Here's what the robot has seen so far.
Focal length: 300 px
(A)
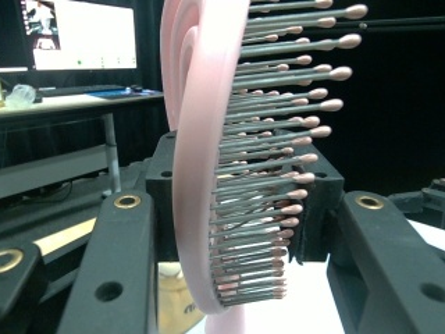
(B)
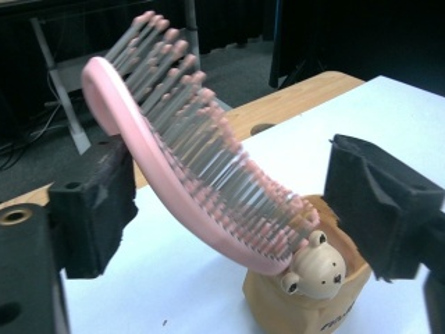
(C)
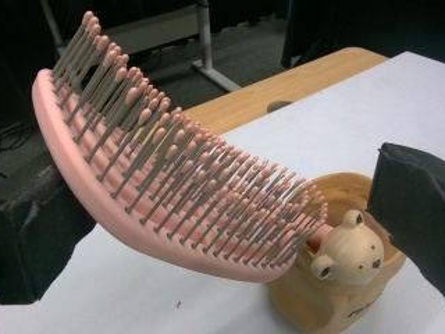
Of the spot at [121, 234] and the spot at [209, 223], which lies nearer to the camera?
the spot at [121, 234]
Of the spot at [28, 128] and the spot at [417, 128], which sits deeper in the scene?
the spot at [28, 128]
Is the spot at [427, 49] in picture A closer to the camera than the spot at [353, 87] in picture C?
nope
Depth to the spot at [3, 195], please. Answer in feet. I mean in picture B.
4.3ft
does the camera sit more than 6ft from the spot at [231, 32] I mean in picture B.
yep
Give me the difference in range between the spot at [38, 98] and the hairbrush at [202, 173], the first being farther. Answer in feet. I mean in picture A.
3.8ft
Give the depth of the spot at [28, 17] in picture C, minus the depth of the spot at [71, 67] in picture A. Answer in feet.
-1.2ft
